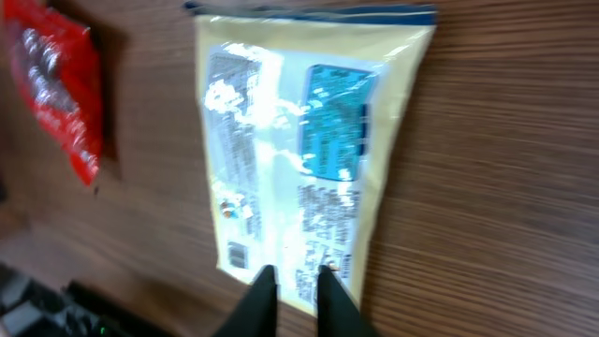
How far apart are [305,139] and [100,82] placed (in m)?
0.22

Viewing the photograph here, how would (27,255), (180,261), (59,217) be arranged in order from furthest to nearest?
1. (27,255)
2. (59,217)
3. (180,261)

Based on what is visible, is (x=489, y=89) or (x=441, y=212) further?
(x=441, y=212)

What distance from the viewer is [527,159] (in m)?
0.15

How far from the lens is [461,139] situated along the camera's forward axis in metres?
0.16

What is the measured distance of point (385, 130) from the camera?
0.16m

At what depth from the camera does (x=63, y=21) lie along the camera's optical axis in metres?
0.24

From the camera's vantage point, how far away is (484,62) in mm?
145

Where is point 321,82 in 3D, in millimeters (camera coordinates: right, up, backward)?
(13, 44, -158)

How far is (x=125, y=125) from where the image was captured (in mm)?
291

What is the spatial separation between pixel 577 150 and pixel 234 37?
186 mm

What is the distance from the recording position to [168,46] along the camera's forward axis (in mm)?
231

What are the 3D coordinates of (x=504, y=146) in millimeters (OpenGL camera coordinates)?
(107, 11, -154)

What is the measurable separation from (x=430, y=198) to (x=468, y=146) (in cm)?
3.8

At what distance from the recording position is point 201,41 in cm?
19.3

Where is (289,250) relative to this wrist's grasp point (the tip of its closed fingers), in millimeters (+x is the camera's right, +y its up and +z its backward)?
(-5, -24, -121)

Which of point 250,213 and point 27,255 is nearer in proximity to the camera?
point 250,213

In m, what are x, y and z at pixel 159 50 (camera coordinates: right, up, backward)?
(-0.108, 0.092, -0.237)

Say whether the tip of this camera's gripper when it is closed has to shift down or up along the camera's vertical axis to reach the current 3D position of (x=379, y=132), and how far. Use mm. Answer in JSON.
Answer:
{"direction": "up", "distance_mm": 53}

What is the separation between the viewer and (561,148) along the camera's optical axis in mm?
144

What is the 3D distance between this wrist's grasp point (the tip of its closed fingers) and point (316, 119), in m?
0.09

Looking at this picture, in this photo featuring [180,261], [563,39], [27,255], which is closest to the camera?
[563,39]

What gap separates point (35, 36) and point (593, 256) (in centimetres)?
40.3

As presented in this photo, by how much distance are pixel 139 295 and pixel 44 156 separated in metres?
0.22

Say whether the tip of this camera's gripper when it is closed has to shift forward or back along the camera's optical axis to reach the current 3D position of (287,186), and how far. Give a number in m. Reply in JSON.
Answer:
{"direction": "forward", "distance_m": 0.098}

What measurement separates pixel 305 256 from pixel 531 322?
0.14 metres

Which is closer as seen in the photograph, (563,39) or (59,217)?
(563,39)
